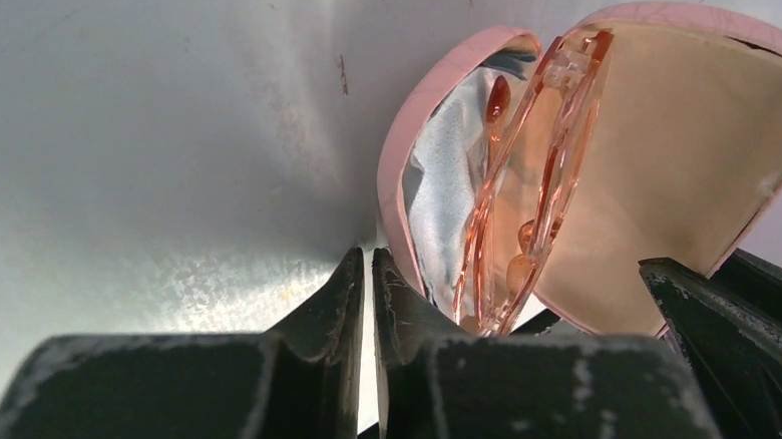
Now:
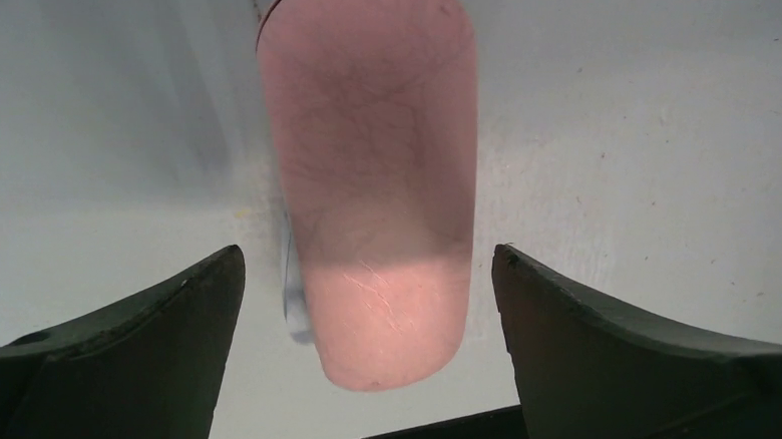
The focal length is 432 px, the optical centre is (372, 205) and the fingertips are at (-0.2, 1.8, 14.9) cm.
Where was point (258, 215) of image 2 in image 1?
[304, 290]
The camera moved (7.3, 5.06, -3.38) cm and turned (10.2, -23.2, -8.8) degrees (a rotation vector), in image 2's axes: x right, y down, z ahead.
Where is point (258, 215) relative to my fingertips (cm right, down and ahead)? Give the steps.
Match in image 1: (304, 290)
Lens distortion: small
Corrected for the turn = (304, 290) rotated by (-10.2, 23.2, 8.8) degrees = (463, 378)
Parallax in x = 463 − 258 = 205 px
Pixels from centre = 463 − 372 = 91 px
Depth = (focal length × move right − pixels from centre × move ahead) ÷ parallax = (432 × 7.3 − 91 × (-3.38)) ÷ 205 = (3153.6 − (-307.58)) ÷ 205 = 3461.18 ÷ 205 = 16.9 cm
Right of the camera = (x − centre x) × depth ÷ focal length = (258 − 372) × 16.9 ÷ 432 = -4.5 cm
Down from the camera = (y − centre y) × depth ÷ focal length = (215 − 205) × 16.9 ÷ 432 = 0.4 cm
From the fingertips = (right, down, depth) − fingertips = (-4.5, 0.4, 16.9) − (-0.2, 1.8, 14.9) = (-4.3, -1.4, 2.0) cm
If I closed now, would that point be between the fingertips? no
